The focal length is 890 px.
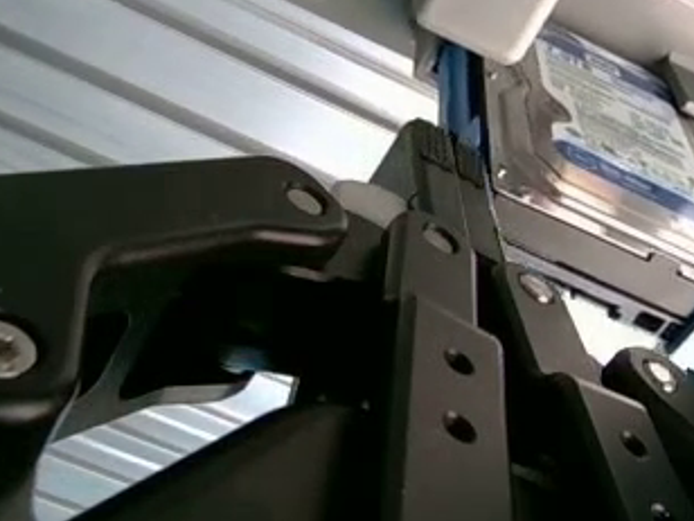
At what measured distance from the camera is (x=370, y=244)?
12.7 cm

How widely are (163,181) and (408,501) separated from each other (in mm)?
50

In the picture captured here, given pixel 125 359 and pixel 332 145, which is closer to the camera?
pixel 125 359

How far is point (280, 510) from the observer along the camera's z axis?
0.076m

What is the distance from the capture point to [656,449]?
3.83 inches

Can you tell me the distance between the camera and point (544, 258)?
0.229 meters

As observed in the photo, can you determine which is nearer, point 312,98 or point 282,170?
point 282,170

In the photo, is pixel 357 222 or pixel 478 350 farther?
pixel 357 222

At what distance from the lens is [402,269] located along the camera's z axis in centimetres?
11.5

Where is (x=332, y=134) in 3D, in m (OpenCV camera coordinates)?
(-0.006, -0.055, 0.387)

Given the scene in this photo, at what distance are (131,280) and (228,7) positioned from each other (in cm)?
28.8

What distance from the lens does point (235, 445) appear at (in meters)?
0.081

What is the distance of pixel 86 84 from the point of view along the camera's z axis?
1.262ft

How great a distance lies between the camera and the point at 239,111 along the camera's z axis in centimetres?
38.6

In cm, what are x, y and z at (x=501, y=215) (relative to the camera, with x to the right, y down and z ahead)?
(3.9, -1.1, 22.1)

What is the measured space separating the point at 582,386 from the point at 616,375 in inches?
0.76

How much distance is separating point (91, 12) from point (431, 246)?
0.285 m
